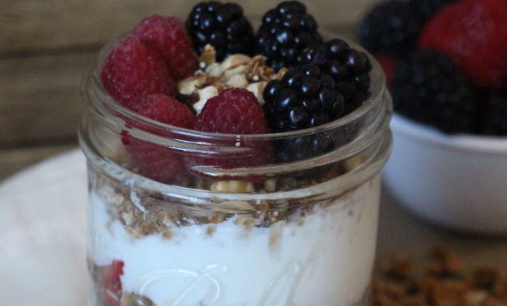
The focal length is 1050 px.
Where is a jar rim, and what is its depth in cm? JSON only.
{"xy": [274, 135], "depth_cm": 24.2}
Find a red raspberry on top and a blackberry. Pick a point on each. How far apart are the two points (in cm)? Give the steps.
Red raspberry on top: pixel (154, 153), depth ≈ 24.9 cm
Blackberry: pixel (302, 110), depth ≈ 24.7 cm
Offset in the image plane ≈ 3.6 cm
Depth offset = 24.9 - 24.7 = 0.2 cm
Straight-line distance = √(offset in the image plane² + depth offset²) = √(3.6² + 0.2²) = 3.6 cm
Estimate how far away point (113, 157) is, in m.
0.261
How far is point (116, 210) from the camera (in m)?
0.263
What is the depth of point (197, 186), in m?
0.248
